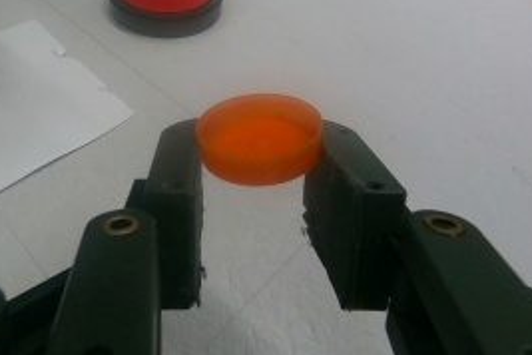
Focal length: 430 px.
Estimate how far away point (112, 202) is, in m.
0.170
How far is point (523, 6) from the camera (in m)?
0.300
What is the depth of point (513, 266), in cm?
16.2
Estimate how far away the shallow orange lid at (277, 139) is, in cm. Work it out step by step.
Physical size ≈ 2.8 cm
Edges: (198, 139), (321, 139)
Size in pixels = 321 − 198 = 123 px
Depth = focal length × physical size / size in pixels = 430 × 2.8 / 123 = 9.8 cm
